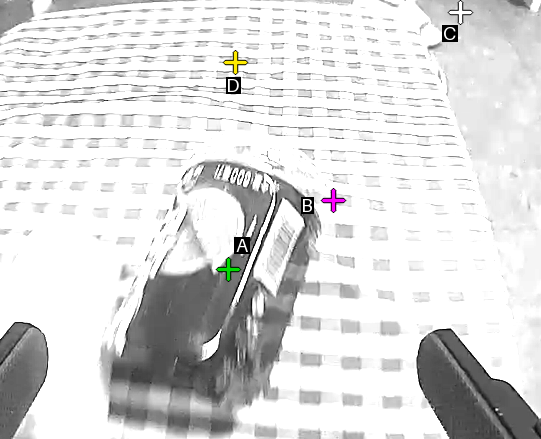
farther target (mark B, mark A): Mark B
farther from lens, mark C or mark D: Mark C
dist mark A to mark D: 207 millimeters
